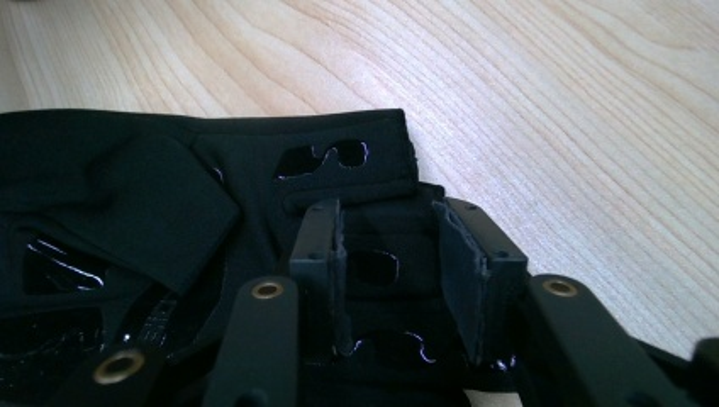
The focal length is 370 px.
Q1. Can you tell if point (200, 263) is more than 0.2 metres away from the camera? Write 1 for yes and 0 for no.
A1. 0

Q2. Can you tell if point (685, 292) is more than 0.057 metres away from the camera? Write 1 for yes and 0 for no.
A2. 1

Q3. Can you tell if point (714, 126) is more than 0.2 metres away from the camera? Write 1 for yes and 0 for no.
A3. 0

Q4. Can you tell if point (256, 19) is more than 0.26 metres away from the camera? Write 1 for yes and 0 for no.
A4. 0

